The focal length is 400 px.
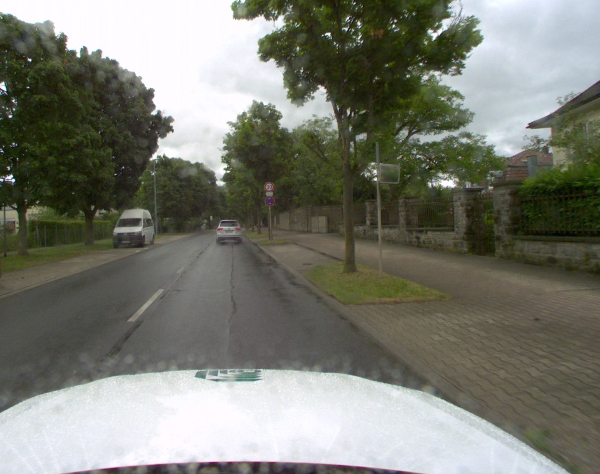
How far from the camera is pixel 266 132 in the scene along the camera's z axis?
24891mm

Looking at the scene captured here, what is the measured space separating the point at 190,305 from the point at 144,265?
7011mm

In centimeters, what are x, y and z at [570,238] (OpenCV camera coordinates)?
(556, -2, 992)

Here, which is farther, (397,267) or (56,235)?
(56,235)

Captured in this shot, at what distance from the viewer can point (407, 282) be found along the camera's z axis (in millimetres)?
8847

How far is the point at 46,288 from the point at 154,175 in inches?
1724

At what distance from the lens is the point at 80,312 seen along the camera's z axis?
6.32 m

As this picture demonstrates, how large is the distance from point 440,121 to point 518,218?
1811 centimetres

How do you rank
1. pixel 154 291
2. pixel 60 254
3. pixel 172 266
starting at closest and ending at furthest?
pixel 154 291
pixel 172 266
pixel 60 254

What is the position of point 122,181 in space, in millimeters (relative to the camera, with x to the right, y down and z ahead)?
(-11661, -3577, 24452)

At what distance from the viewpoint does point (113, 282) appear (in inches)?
374

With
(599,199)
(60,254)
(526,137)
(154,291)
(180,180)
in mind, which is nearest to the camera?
(154,291)

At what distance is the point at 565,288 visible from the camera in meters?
7.97

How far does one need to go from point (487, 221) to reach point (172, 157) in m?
44.5

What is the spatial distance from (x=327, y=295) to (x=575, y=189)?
6090mm

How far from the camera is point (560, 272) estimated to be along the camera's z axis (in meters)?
9.60

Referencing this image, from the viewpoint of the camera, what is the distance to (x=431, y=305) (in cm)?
698

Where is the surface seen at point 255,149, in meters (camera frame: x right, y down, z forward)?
(-2.99, -5.46, 25.29)

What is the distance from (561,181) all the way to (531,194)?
99 cm

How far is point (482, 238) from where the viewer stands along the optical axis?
1349cm

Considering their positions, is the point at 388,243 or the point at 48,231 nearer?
the point at 388,243

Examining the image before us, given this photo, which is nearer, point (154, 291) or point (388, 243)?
point (154, 291)

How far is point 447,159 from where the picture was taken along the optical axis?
81.4 feet
